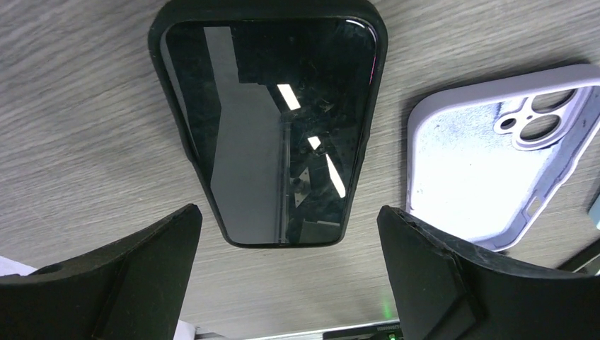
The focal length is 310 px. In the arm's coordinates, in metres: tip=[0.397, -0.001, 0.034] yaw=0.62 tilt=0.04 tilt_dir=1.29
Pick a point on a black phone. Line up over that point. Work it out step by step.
Black phone: pixel (269, 65)
Going straight down, the gripper lands at: (292, 191)
Gap right in the image: about -0.007 m
Gap up in the image: about 0.073 m
Image right, in the arm's axes = (cos(yaw), sin(yaw)) = (cos(0.62), sin(0.62)) = (0.814, 0.581)
Image up, in the arm's axes = (-sin(yaw), cos(yaw)) = (-0.581, 0.814)
Move = gap right * image right + gap up * image up = -0.007 * (0.814, 0.581) + 0.073 * (-0.581, 0.814) = (-0.048, 0.055) m
Target = tip + move = (0.397, -0.001) + (-0.048, 0.055) = (0.349, 0.054) m
Length of the move = sqrt((-0.048)^2 + 0.055^2) = 0.073 m
Already lined up (within 0.02 m)? 0.073 >= 0.02, so no
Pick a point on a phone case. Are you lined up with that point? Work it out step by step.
Phone case: pixel (488, 175)
Going straight down, the gripper lands at: (292, 191)
Gap right in the image: about 0.105 m
Gap up in the image: about 0.001 m
Image right, in the arm's axes = (cos(yaw), sin(yaw)) = (cos(0.62), sin(0.62)) = (0.814, 0.581)
Image up, in the arm's axes = (-sin(yaw), cos(yaw)) = (-0.581, 0.814)
Move = gap right * image right + gap up * image up = 0.105 * (0.814, 0.581) + 0.001 * (-0.581, 0.814) = (0.085, 0.062) m
Target = tip + move = (0.397, -0.001) + (0.085, 0.062) = (0.482, 0.061) m
Length of the move = sqrt(0.085^2 + 0.062^2) = 0.105 m
Lined up (within 0.02 m)? 0.105 >= 0.02, so no
